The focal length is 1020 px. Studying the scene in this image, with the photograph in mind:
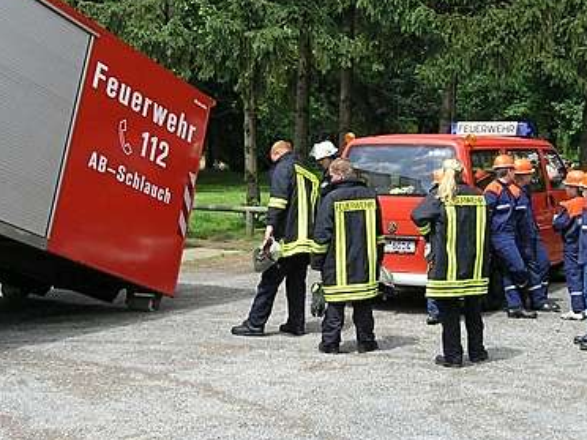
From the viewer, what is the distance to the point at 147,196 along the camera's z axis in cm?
1008

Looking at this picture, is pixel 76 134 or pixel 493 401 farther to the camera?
pixel 76 134

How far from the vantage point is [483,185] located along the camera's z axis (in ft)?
36.0

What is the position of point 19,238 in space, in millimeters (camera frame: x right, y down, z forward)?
(-2296, 159, 8532)

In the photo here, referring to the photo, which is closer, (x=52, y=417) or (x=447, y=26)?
(x=52, y=417)

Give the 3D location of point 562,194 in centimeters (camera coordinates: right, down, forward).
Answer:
(337, -32, 1269)

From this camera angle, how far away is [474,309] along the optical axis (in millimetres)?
7893

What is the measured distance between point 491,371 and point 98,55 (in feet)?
14.7

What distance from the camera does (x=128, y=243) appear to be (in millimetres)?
9888

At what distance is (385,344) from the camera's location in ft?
28.9

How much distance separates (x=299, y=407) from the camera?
652 cm

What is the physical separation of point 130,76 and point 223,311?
8.91 feet

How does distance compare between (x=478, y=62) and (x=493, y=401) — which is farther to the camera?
(x=478, y=62)

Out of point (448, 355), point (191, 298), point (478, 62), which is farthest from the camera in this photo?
point (478, 62)

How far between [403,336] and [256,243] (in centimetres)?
908

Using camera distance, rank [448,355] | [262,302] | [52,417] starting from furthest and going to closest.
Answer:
[262,302] → [448,355] → [52,417]

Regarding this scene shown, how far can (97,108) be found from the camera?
9267 millimetres

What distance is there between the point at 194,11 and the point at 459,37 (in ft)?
16.8

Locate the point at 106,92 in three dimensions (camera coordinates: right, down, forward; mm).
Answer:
(-1728, -1181, 9382)

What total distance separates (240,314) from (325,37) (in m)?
8.33

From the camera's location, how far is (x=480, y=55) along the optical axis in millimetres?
16424

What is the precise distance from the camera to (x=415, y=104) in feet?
120

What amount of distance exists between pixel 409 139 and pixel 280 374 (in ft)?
13.9
